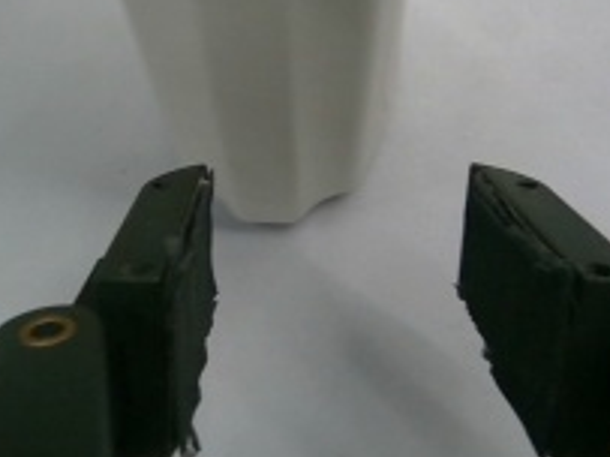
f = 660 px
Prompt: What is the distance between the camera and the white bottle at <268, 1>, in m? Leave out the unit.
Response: 0.091

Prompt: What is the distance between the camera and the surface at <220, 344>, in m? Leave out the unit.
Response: 0.141

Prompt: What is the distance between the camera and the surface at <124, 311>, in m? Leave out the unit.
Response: 0.071

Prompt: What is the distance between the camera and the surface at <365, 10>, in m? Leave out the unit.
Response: 0.098

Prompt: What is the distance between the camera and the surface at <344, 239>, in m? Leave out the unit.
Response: 0.150

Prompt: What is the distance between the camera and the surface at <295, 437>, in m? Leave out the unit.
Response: 0.132

